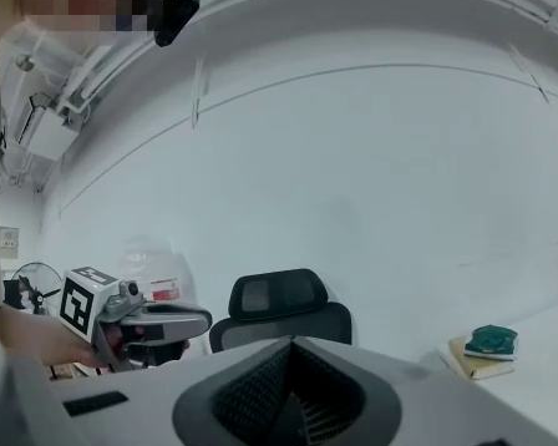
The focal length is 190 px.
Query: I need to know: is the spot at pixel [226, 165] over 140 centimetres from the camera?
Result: no
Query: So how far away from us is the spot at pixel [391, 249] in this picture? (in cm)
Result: 67.9 centimetres
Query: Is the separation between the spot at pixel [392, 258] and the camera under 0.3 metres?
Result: no
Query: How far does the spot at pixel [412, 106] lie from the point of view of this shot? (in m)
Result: 0.751 metres
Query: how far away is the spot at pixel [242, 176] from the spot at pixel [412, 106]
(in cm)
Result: 92.9 centimetres
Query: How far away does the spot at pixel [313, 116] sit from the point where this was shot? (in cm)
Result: 88.5 centimetres
